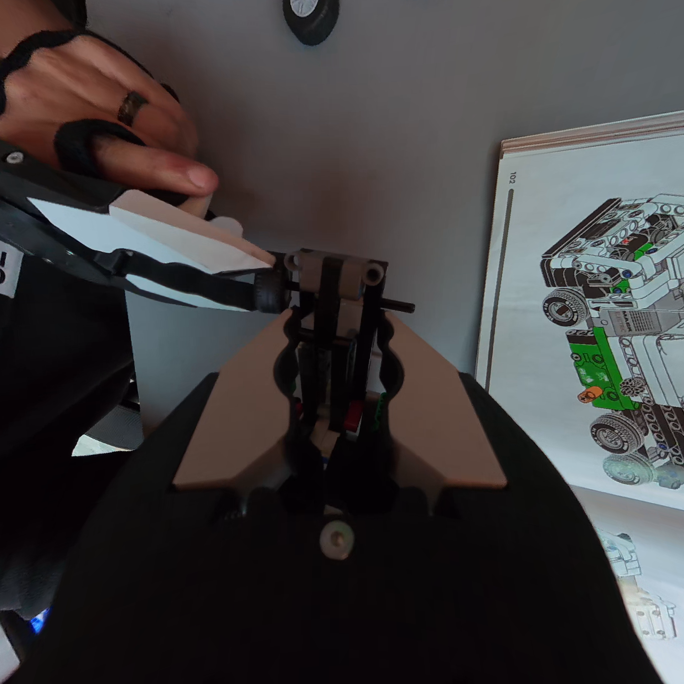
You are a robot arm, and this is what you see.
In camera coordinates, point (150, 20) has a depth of two hundred six millimetres.
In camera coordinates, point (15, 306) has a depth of two hundred sixty-four millimetres.
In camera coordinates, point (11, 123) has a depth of one hundred twenty-seven millimetres.
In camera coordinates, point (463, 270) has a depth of one hundred seventy-four millimetres.
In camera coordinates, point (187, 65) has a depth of two hundred five millimetres.
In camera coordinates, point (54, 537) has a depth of two hundred sixty-six millimetres.
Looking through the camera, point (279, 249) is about two hundred eighteen millimetres away.
